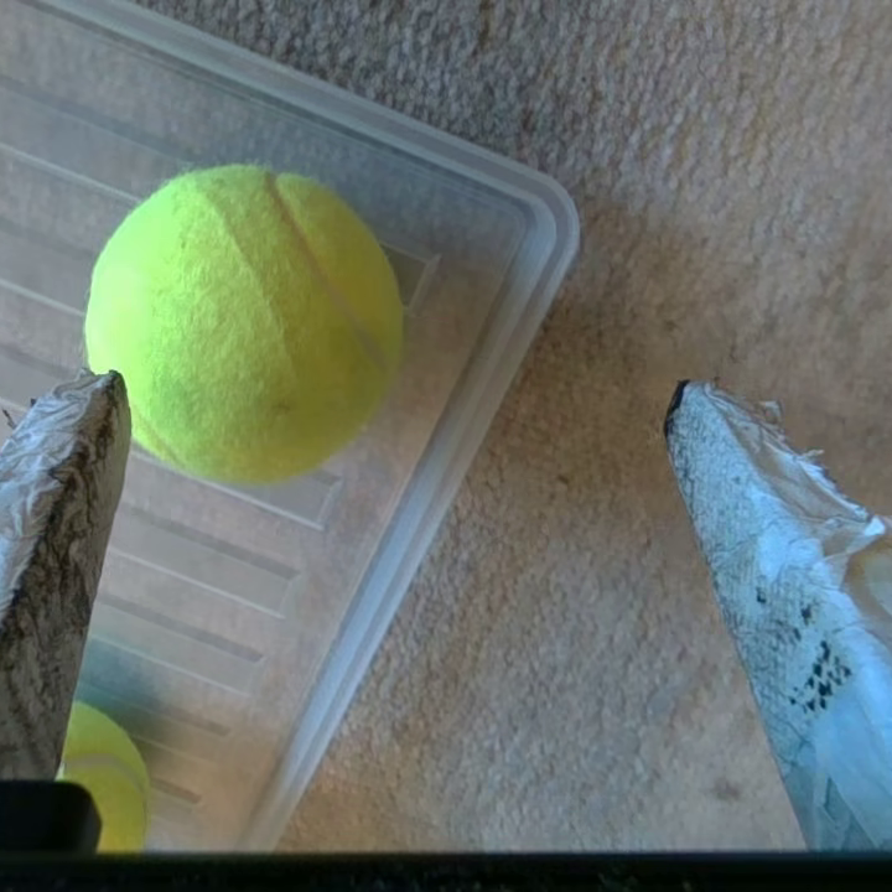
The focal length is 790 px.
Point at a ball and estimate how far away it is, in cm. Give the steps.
Position in the image: (243, 322)
Edges: (140, 204), (347, 444)
Apparent size = √((347 - 140)² + (444 - 204)²) = 317 px
True size ≈ 6.1 cm
Depth = focal length · true size / apparent size = 790 · 6.1 / 317 = 15.2 cm
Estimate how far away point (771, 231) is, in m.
0.183
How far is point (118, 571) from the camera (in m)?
0.237
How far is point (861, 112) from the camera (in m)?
0.172
